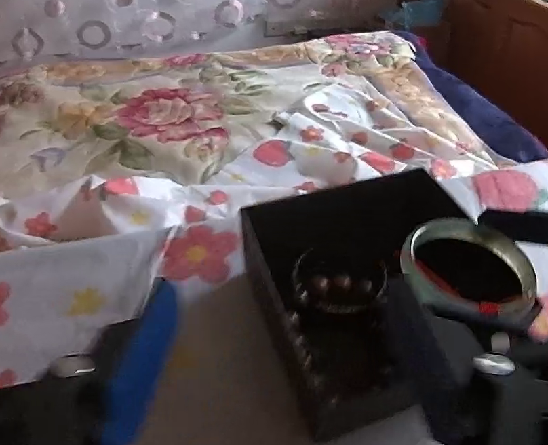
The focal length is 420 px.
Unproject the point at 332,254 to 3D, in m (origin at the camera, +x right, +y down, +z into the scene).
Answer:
(0.038, 0.021, 0.271)

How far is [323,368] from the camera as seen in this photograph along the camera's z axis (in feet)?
0.738

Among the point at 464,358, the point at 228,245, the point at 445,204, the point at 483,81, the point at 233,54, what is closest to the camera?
the point at 464,358

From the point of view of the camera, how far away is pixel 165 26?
5.762 ft

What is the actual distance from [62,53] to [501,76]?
1971 millimetres

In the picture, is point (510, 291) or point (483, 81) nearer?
point (510, 291)

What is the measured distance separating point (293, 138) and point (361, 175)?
0.737 feet

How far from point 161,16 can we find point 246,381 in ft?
6.199

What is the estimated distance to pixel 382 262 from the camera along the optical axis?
271mm

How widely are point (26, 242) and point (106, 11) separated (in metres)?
1.479

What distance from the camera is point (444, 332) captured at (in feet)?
0.296

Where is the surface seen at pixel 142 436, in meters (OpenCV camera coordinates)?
(-0.069, 0.115, 0.193)

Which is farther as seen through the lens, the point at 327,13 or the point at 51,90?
the point at 327,13

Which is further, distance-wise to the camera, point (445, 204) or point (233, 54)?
point (233, 54)

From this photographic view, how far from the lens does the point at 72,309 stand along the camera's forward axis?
24.8 cm

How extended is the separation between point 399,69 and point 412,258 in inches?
42.34

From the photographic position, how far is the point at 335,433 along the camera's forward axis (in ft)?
0.608

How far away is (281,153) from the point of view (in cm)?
82.3

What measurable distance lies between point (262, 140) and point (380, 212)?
24.47 inches

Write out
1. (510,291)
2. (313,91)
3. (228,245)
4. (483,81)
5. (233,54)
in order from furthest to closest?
(483,81) → (233,54) → (313,91) → (228,245) → (510,291)

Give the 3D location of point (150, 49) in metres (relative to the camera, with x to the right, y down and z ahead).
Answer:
(-0.596, -0.814, 1.809)

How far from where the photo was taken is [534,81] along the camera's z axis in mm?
1296

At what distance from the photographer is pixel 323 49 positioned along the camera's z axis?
1.217 metres
